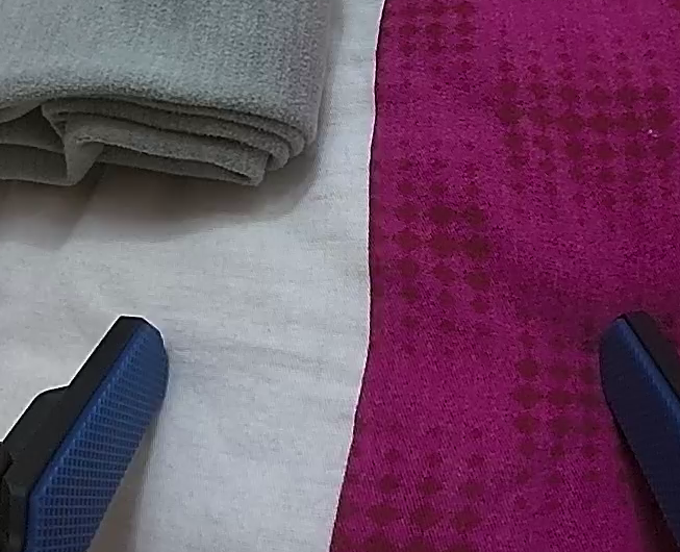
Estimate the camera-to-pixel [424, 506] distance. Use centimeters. 9.7
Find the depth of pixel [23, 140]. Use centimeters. 13.3
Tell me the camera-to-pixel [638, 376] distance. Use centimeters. 9.1
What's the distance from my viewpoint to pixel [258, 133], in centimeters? 11.9
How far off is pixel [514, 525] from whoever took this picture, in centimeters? 9.3
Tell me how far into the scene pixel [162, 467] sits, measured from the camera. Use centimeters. 10.8
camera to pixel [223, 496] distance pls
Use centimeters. 10.4
